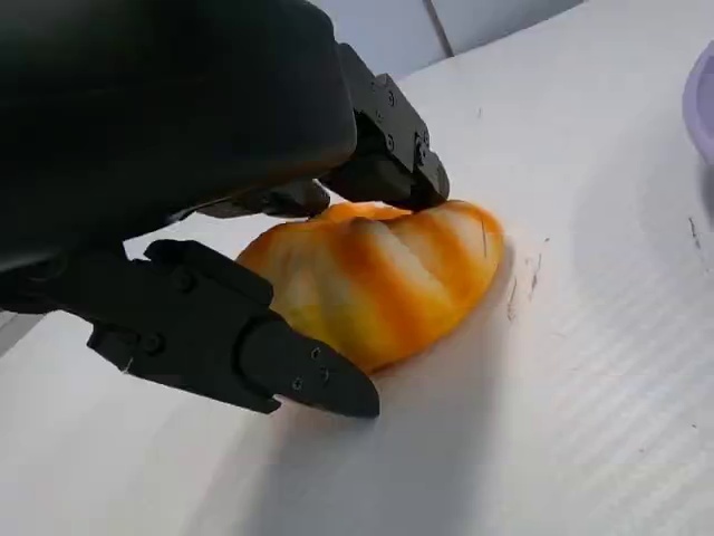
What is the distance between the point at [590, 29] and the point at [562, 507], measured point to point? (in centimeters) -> 27.9 cm
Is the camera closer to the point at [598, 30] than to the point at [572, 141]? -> no
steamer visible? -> no
